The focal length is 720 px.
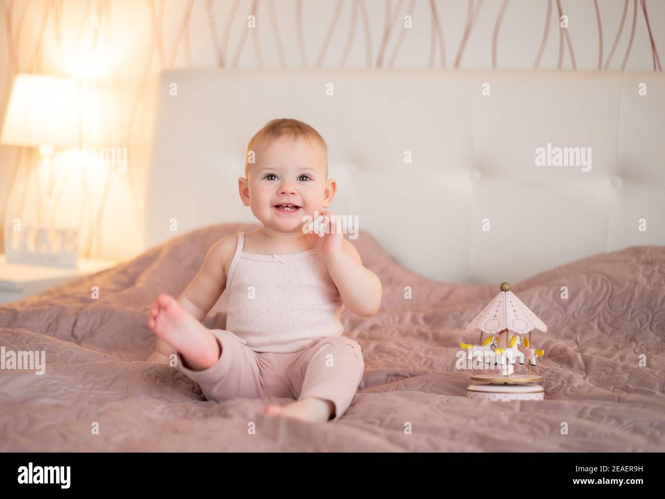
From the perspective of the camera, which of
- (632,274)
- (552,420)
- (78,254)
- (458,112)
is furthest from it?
(78,254)

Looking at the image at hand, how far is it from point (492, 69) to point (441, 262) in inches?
26.7

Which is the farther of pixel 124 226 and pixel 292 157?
pixel 124 226

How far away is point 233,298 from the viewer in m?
1.40

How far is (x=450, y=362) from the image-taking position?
1513mm

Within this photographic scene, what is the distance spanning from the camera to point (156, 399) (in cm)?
122

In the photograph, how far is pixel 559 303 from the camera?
1.80 m

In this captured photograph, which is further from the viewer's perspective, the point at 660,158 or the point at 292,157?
the point at 660,158

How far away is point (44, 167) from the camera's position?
307cm

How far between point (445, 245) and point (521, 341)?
32.1 inches

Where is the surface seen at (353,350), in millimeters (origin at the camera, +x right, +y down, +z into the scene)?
(36, 175, 1249)

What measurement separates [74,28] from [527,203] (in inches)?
78.2

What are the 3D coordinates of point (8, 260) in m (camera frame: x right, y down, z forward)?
(-1.24, 0.04, 2.76)

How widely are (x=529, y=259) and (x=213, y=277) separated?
3.66 ft

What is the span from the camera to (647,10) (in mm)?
2259

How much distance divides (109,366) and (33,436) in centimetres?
35

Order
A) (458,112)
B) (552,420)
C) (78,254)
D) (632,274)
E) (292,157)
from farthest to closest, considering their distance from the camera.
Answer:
(78,254)
(458,112)
(632,274)
(292,157)
(552,420)

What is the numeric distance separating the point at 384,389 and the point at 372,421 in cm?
27

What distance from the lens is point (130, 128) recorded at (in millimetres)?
2855

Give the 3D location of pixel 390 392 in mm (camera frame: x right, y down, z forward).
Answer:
(102, 251, 1264)

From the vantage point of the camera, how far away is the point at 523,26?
2365 mm

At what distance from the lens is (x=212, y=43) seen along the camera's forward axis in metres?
2.73

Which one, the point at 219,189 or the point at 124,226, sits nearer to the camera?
the point at 219,189
